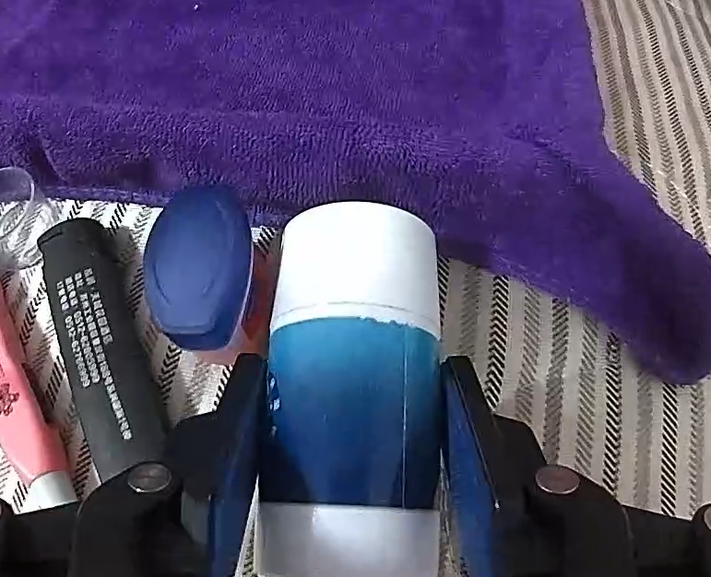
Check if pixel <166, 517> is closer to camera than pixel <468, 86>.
Yes.

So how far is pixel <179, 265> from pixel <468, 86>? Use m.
0.110 m.

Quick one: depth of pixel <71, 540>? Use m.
0.071 m.

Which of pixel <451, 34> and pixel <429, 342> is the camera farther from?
Pixel <451, 34>.

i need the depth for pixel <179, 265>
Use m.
0.114 m.

